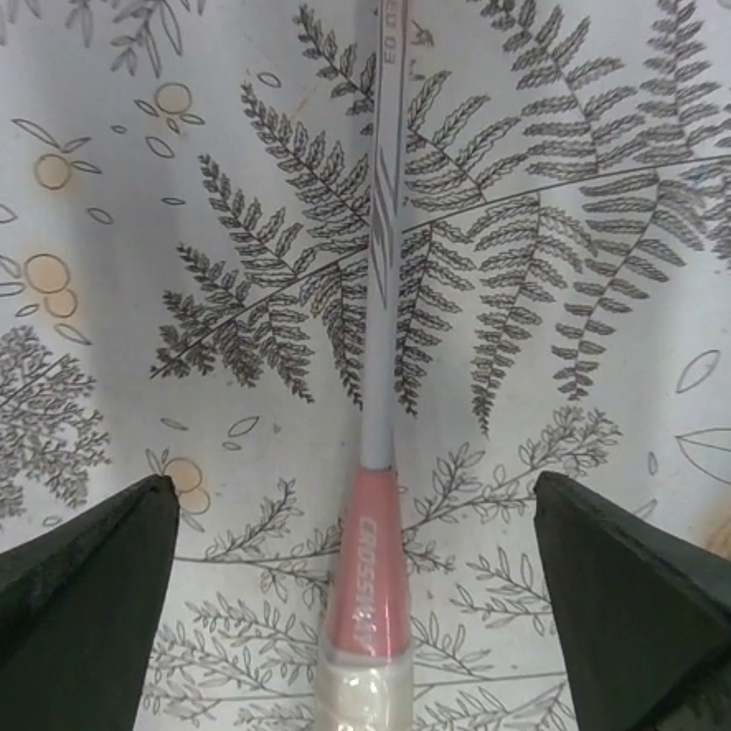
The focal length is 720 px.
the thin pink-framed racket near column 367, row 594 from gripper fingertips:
0.032 m.
